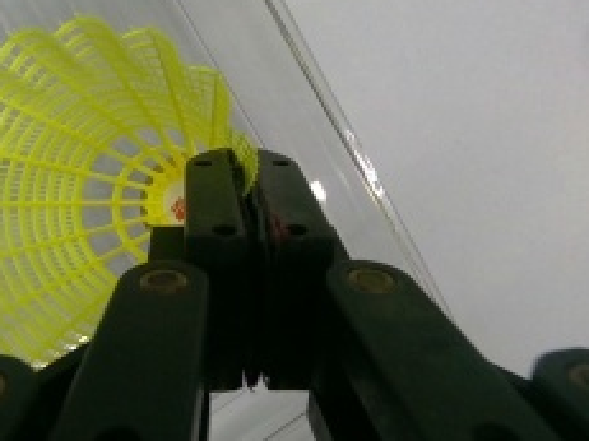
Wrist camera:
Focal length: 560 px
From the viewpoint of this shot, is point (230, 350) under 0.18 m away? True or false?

true

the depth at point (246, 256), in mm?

Point (246, 256) sits about 86 mm away.

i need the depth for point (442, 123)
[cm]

22.2 cm from the camera.

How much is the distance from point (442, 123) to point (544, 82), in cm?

Roughly 4.7 cm.

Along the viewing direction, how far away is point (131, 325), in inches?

Approximately 2.6 in.

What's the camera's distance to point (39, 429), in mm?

Around 58 mm.

